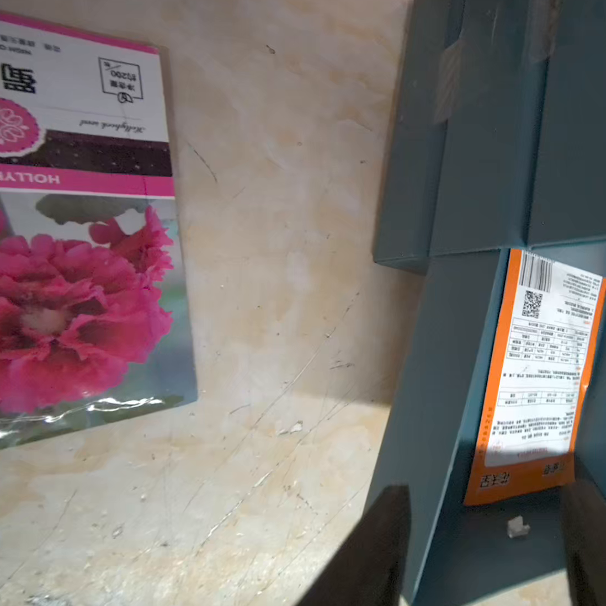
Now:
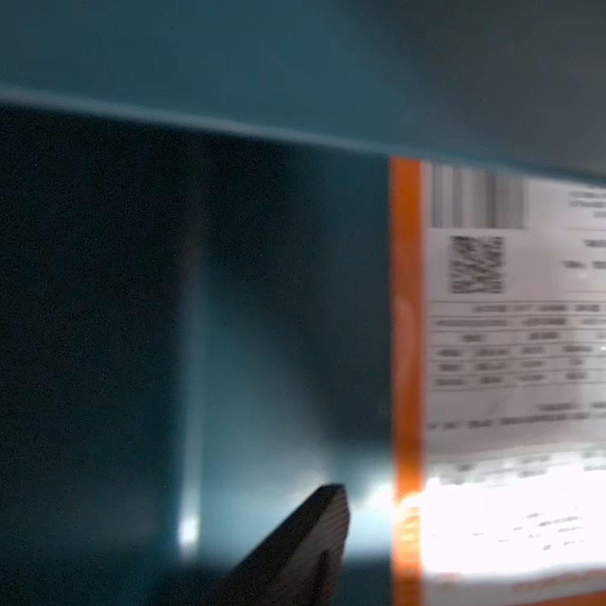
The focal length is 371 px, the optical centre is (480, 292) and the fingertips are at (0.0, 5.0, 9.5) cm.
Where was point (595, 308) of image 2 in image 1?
[562, 330]
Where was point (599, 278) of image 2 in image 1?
[565, 317]
